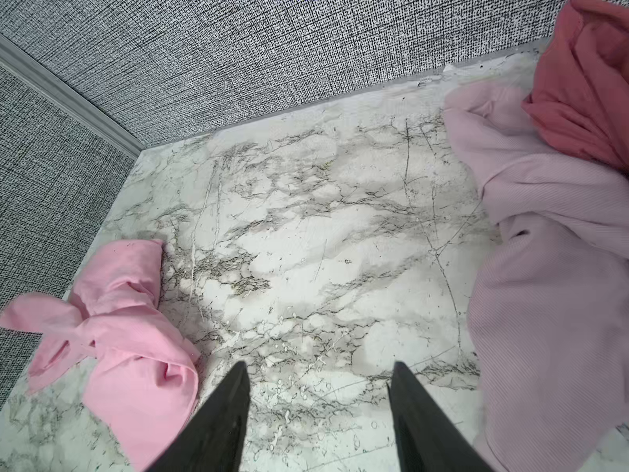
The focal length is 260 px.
How far is the pale dusty-pink cloth at (567, 286) from me, looking through this camera, in cm? Tell me briefly. Don't guess: give 'not visible' if it isn't shown.
Estimated at 18.5 cm.
How far back from the lens is the rose-red cloth at (628, 102), in cm? Tell me briefly. Don't guess: give 'not visible' if it isn't shown.
17.8 cm.
